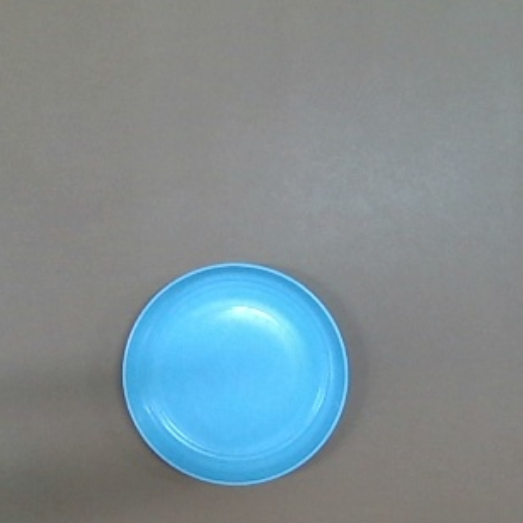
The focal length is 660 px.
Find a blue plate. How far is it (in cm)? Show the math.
Position in the image: (235, 356)
Endpoints: (123, 374), (348, 374)
Span in pixels = 348 - 123 = 225 px
Actual span ~ 19.8 cm
Depth = focal length * actual span / span in pixels = 660 * 19.8 / 225 = 58.1 cm
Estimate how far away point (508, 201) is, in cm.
57.6
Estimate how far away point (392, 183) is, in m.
0.575
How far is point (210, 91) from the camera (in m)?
0.565
